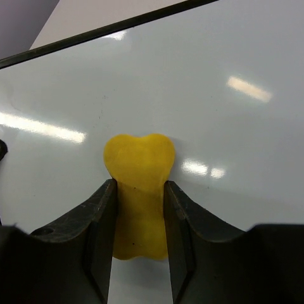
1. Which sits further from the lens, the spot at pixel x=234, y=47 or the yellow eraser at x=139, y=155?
the spot at pixel x=234, y=47
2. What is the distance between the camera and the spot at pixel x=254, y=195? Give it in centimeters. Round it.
approx. 18 cm
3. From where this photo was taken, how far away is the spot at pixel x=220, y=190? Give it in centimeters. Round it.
approx. 17 cm
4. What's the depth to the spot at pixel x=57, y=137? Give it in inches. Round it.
approx. 6 in
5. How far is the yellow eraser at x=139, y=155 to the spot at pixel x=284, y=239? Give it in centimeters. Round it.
approx. 10 cm
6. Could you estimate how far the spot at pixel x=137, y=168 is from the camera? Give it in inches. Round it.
approx. 5 in
